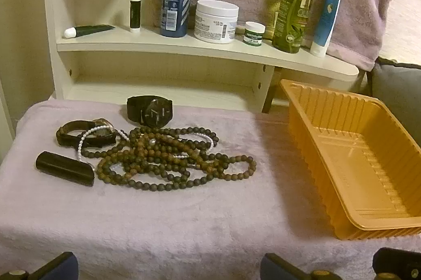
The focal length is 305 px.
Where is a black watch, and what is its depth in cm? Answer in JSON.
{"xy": [151, 112], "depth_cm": 38.3}
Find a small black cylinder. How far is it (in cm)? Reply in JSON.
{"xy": [64, 168], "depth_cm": 31.4}
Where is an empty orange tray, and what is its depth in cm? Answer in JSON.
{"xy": [376, 173], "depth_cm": 38.0}
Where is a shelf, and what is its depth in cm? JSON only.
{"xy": [205, 47], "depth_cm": 38.7}
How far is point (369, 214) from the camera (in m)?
0.321
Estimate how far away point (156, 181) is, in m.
0.330
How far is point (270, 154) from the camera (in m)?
0.379
